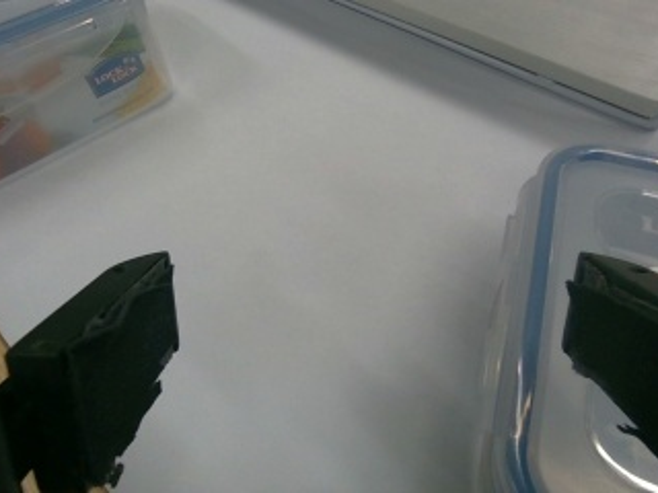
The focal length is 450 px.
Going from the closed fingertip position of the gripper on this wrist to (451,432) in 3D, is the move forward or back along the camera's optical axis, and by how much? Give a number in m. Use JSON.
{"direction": "forward", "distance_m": 0.036}

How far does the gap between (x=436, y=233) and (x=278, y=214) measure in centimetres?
7.1

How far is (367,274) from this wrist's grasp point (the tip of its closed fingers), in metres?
0.072

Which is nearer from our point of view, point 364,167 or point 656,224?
point 656,224

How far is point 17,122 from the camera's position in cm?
21.2

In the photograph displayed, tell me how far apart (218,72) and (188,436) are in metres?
0.206

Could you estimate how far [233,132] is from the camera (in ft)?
0.777

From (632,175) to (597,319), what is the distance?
0.287 ft

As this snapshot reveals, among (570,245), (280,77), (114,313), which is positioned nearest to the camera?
(114,313)

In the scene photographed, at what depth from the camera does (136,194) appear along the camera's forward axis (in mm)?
216

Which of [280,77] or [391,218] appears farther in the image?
[280,77]

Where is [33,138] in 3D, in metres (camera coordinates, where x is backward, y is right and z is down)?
(-0.221, -0.147, -0.054)

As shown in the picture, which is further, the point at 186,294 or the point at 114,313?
the point at 186,294

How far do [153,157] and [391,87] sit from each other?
13.6cm

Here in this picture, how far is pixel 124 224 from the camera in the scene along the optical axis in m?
0.205

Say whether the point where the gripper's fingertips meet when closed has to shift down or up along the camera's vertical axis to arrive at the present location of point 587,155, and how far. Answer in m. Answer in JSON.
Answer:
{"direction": "up", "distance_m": 0.039}

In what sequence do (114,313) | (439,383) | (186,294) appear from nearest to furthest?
(114,313), (439,383), (186,294)

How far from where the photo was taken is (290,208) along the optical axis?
20.5 centimetres

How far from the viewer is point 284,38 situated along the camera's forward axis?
0.940 feet

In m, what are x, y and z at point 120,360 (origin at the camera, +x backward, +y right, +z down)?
(-0.071, -0.034, 0.018)

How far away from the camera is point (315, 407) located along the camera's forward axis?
0.509 ft

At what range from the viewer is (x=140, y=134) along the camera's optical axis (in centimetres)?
24.0

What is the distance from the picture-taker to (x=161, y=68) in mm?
246

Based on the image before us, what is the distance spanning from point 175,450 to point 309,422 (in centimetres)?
4.6

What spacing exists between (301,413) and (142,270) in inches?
3.62

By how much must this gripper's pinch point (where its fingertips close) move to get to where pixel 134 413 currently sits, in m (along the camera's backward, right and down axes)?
(0.037, -0.042, 0.020)

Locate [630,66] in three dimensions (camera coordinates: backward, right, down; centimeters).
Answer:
(-23.0, 15.6, -9.3)
